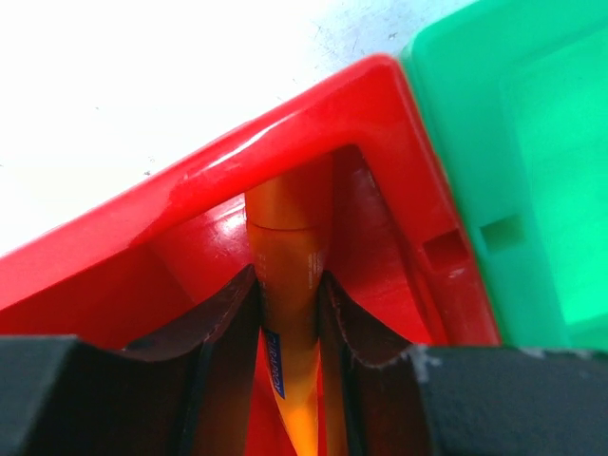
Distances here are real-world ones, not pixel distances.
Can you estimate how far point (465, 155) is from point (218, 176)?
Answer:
42 millimeters
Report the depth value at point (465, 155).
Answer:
60 millimeters
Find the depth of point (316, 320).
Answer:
139 millimeters
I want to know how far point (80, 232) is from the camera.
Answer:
75 millimeters
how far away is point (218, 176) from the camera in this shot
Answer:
67 millimeters
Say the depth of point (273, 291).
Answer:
127 millimeters
